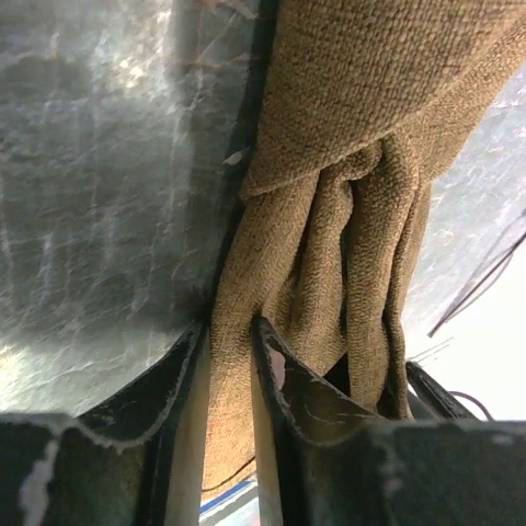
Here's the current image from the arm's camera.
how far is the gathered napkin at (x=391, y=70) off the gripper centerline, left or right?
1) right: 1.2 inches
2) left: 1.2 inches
1
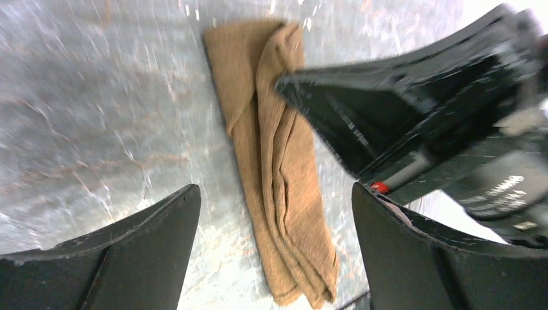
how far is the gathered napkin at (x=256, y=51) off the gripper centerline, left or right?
left: 0.5 inches
